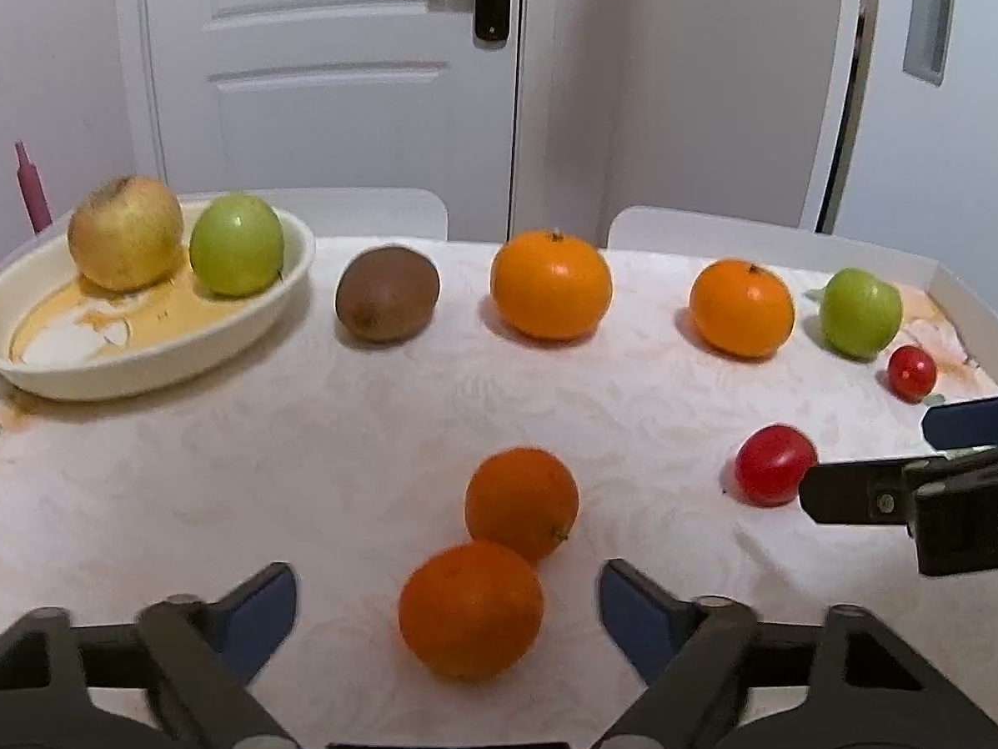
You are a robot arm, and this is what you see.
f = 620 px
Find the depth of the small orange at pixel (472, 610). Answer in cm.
Approximately 13.9 centimetres
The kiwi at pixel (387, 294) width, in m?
Approximately 0.051 metres
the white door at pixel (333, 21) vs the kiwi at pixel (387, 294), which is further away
The white door
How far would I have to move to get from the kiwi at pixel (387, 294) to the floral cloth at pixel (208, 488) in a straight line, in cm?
Approximately 12.5 centimetres
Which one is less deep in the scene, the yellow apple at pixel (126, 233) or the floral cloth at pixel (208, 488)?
The floral cloth
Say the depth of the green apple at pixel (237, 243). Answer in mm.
Approximately 305 millimetres
